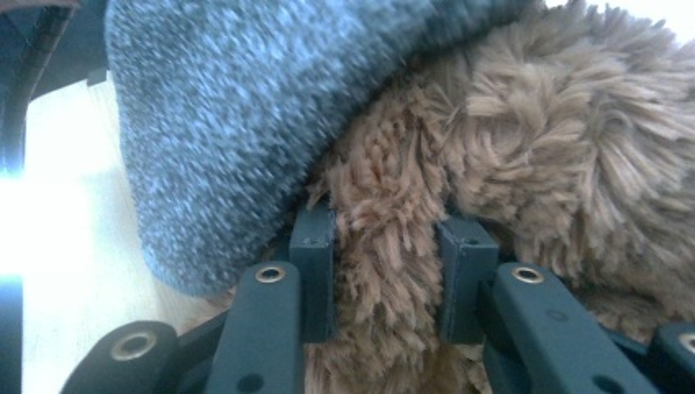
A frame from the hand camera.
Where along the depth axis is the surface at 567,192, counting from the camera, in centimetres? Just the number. 7.9
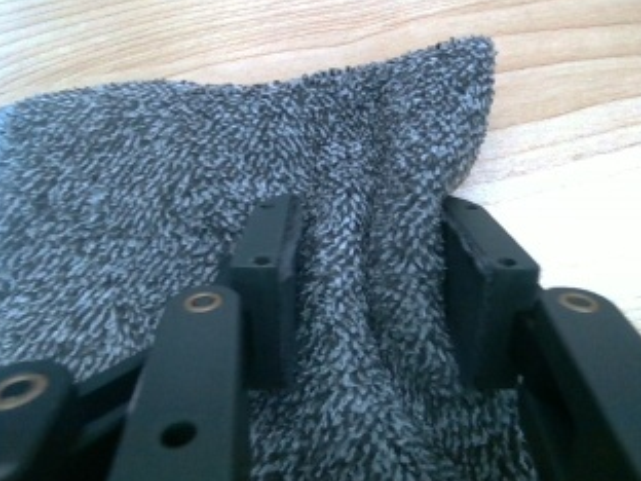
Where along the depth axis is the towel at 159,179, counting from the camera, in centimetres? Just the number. 11.0
